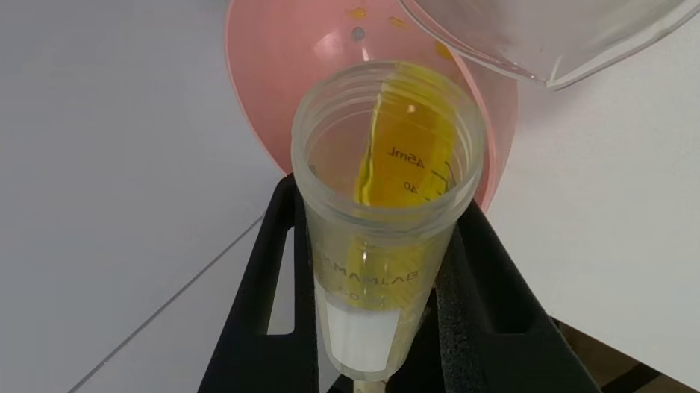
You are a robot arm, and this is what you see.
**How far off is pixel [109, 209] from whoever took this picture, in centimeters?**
29.6 centimeters

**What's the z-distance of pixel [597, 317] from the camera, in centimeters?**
31.0 centimeters

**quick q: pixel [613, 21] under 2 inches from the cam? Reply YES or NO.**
NO

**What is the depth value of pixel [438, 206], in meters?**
0.093 meters

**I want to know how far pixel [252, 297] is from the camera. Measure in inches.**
3.4 inches

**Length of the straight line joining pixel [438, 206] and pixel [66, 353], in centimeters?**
31.8 centimeters

